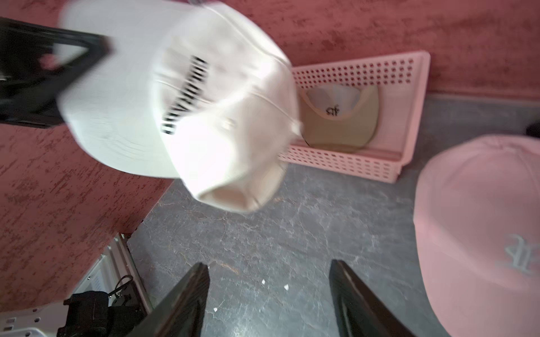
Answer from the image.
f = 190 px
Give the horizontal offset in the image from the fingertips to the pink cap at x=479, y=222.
Right 9.8 inches

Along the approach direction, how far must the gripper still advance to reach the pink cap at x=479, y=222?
4.3 inches

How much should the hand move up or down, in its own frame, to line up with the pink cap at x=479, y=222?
Down 2.7 inches

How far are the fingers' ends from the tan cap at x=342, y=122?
16.2 inches

